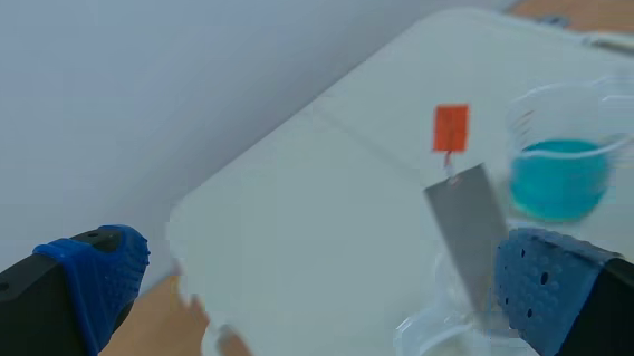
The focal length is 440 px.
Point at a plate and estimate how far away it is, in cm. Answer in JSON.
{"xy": [469, 228], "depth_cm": 31.8}
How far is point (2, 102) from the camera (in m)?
0.56
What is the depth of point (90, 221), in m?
0.71
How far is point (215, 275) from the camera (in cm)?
51.1
